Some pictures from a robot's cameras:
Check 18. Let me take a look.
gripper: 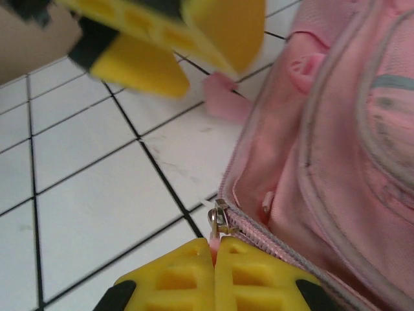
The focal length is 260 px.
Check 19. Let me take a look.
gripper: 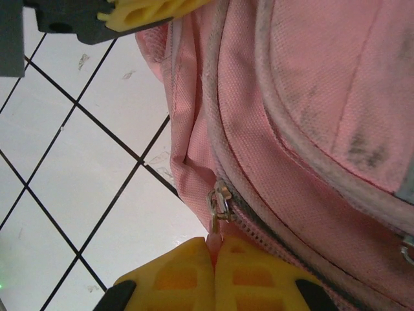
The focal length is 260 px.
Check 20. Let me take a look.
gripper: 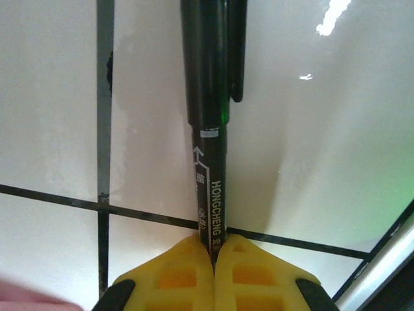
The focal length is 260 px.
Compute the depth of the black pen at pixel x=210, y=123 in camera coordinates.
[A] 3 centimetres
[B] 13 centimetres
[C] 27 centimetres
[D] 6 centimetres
[D]
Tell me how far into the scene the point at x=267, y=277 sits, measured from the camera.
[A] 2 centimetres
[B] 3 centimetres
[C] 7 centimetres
[C]
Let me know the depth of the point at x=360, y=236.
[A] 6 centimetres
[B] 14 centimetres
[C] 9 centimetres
[C]
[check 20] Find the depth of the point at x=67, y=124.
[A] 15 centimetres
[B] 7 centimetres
[B]
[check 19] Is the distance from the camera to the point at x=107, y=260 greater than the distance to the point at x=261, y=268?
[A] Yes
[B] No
[A]
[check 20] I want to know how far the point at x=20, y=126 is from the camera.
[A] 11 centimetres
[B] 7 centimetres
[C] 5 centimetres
[B]
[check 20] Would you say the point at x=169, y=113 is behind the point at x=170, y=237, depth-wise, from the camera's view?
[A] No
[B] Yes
[A]
